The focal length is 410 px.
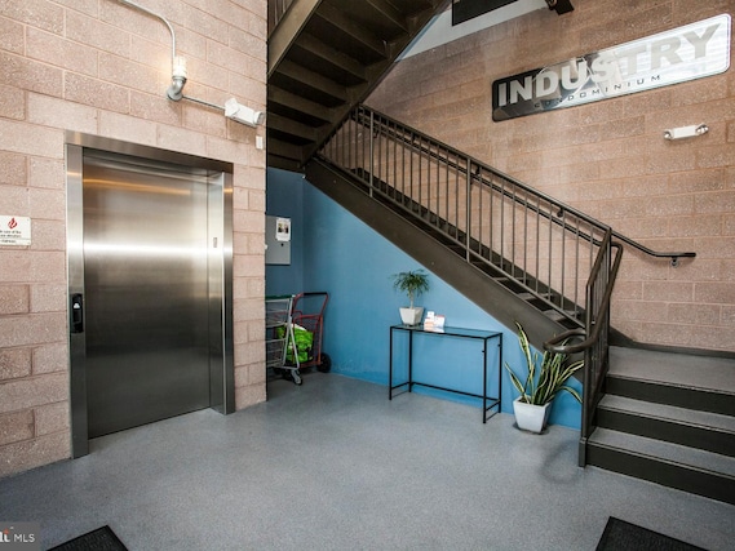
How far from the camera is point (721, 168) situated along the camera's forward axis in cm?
350

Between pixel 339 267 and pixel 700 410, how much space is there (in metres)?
3.60

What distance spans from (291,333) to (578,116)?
3.77 meters

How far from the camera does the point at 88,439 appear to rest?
121 inches

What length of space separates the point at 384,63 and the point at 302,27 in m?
1.12

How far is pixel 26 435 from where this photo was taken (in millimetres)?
2631

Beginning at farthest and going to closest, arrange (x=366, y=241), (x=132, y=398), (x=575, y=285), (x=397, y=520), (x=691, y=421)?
1. (x=366, y=241)
2. (x=575, y=285)
3. (x=132, y=398)
4. (x=691, y=421)
5. (x=397, y=520)

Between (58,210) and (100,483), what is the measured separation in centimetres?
177

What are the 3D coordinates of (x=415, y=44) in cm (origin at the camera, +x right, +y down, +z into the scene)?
(62, -303, 541)

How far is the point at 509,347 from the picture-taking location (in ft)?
12.4

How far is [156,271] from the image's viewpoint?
11.5 ft

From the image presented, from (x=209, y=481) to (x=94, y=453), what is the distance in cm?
103

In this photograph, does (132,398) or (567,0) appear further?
(567,0)

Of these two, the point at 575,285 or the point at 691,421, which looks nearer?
the point at 691,421

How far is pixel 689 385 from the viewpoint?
9.34 feet

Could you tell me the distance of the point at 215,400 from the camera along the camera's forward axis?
12.5ft

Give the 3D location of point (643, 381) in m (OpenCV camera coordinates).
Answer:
(2.00, 0.77, 3.01)

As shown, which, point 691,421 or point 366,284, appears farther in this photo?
point 366,284

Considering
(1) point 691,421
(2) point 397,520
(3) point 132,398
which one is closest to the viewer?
(2) point 397,520

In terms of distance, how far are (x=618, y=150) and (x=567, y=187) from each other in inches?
21.1

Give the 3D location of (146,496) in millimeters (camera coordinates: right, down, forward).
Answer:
(-1286, 1285, 2394)

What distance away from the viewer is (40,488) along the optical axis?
2.45 meters

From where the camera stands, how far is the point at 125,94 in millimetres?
2988
